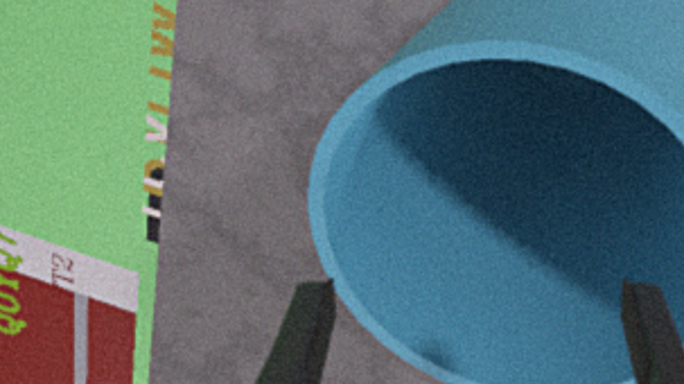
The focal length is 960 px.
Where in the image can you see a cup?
[536,172]

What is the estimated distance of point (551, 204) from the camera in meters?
0.222

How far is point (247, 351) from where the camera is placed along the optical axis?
0.364m

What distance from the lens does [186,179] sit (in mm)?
329

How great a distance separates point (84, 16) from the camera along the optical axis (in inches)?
12.06

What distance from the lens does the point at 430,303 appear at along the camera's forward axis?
0.194 metres
